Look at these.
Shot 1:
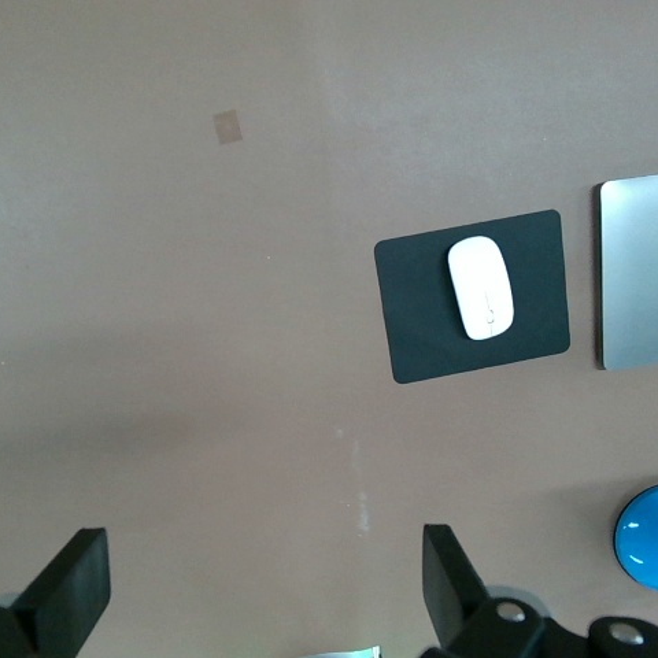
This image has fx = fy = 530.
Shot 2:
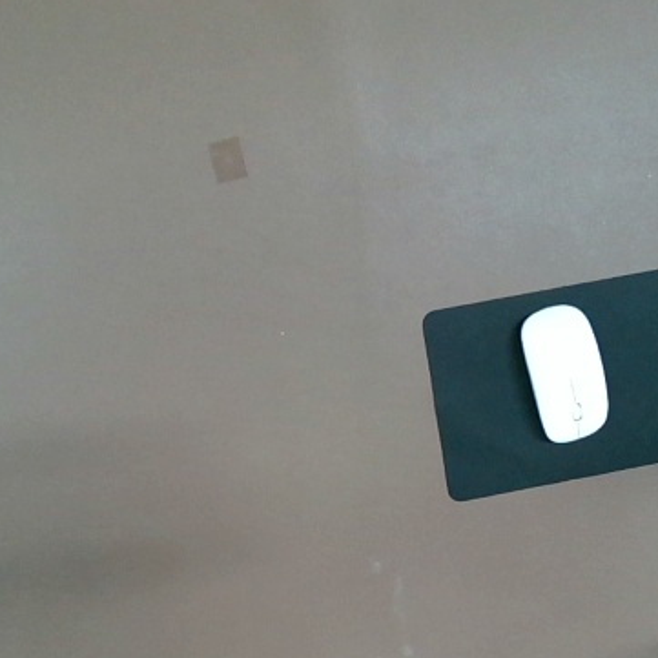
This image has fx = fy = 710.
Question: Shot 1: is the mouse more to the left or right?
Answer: Right

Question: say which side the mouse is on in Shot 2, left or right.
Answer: Right

